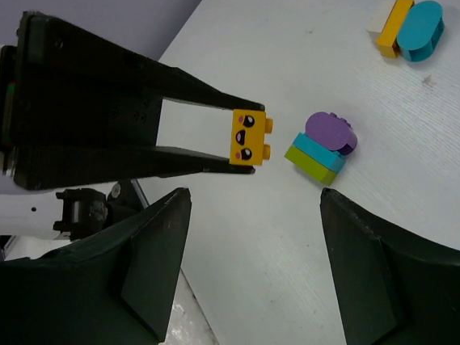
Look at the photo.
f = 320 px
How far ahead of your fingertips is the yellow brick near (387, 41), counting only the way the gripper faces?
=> 26.8 cm
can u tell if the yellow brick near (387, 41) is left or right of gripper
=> right
